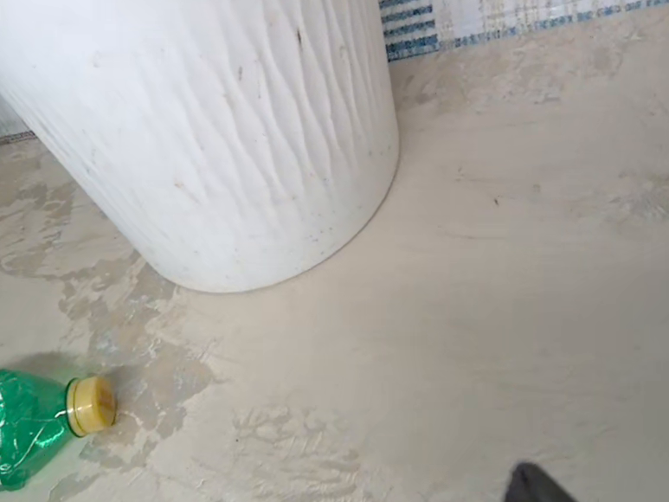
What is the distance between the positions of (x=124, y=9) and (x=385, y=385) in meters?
0.223

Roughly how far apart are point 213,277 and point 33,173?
29.1 centimetres

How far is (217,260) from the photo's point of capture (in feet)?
1.195

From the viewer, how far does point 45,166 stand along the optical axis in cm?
54.8

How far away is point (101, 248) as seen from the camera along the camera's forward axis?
0.455m

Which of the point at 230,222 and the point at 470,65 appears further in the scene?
the point at 470,65

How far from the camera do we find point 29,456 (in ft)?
1.105

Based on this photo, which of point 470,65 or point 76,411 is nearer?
point 76,411

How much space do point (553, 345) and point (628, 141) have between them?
142 mm

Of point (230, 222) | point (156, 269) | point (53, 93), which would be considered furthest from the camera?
point (156, 269)

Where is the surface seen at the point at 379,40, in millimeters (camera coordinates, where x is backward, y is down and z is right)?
(-350, -120, 26)

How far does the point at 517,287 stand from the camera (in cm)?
34.7

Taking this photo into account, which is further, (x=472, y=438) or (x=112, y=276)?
(x=112, y=276)

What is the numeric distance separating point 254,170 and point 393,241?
11.3 centimetres

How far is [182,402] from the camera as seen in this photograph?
35.7 cm

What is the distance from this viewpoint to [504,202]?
382 mm

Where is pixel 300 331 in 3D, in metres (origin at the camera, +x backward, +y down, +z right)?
(-0.365, 0.044, -0.023)

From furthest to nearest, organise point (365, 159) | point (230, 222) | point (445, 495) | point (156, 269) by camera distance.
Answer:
point (156, 269), point (365, 159), point (230, 222), point (445, 495)

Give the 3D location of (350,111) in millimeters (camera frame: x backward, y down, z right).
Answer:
(-332, -75, 8)

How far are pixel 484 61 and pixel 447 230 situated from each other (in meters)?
0.155

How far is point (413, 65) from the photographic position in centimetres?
48.3

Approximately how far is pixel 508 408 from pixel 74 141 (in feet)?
0.826

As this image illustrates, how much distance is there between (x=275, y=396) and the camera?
344 mm
